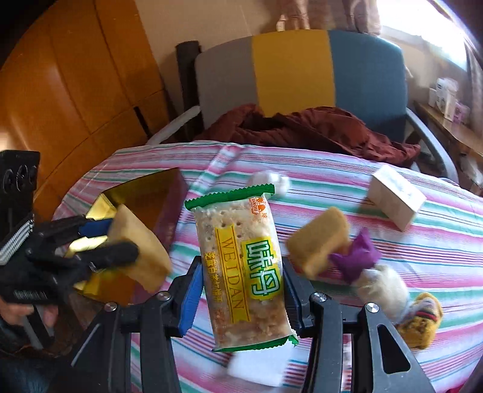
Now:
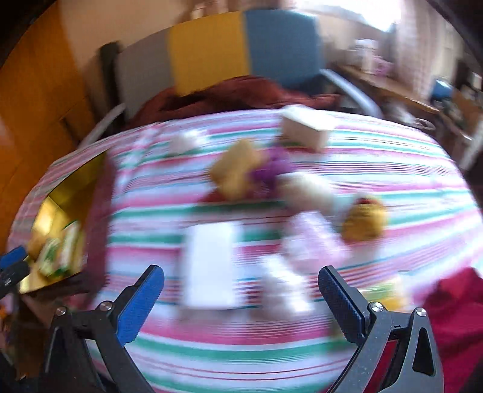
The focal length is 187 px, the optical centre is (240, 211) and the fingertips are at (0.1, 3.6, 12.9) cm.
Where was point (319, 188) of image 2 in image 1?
[398, 295]
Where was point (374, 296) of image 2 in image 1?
out of view
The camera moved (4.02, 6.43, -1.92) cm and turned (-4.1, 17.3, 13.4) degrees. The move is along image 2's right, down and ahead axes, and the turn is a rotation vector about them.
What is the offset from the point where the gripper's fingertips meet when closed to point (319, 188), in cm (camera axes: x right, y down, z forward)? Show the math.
In image 1: (398, 295)
Lens distortion: too large to triangulate
Depth by eye ≈ 19.6 cm
Right of the camera ≈ 8.9 cm
Down from the camera ≈ -2.6 cm
From the fingertips = (right, down, depth) − fingertips = (8.9, -2.6, 19.6) − (0.1, 3.6, 12.9) = (8.8, -6.2, 6.7) cm
Is that point where the fingertips would close? no
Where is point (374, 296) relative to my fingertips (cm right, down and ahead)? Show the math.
In image 1: out of view, so can't triangulate
Depth by eye ≈ 13.6 cm
Right of the camera ≈ 13.5 cm
Down from the camera ≈ 8.4 cm
From the fingertips = (right, down, depth) − fingertips = (13.5, 8.4, 13.6) − (0.1, 3.6, 12.9) = (13.4, 4.8, 0.7) cm
Is that point where the fingertips would close? no
